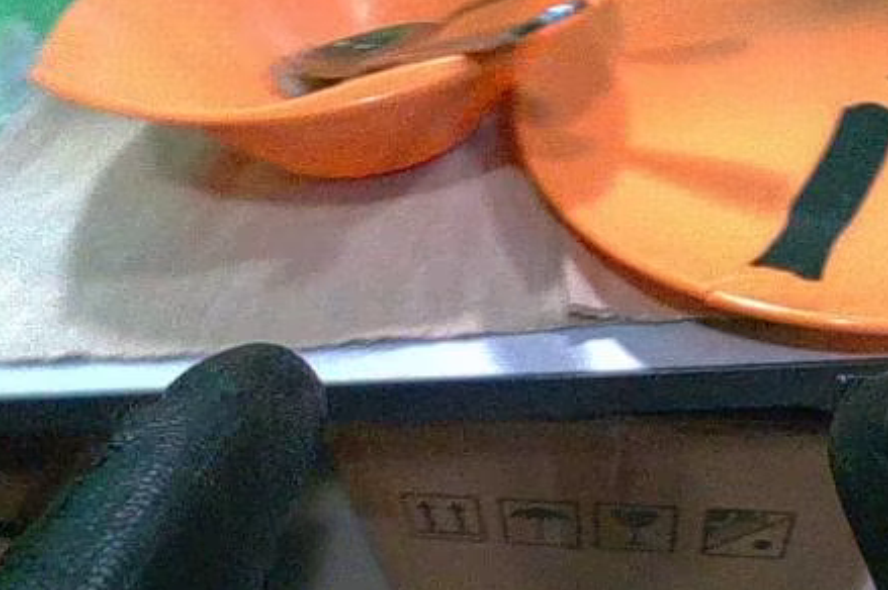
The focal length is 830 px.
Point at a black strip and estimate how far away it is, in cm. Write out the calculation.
Position in the image: (840, 182)
Endpoints: (810, 178), (858, 208)
Size in pixels = sqrt((858 - 810)^2 + (208 - 178)^2) = 57 px
Physical size: about 1.7 cm
Distance = focal length * physical size / size in pixels = 830 * 1.7 / 57 = 24.8 cm
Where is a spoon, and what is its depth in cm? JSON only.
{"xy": [367, 51], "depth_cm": 30.1}
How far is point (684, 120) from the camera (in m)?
0.276
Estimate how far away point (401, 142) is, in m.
0.247
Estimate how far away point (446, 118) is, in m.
0.244
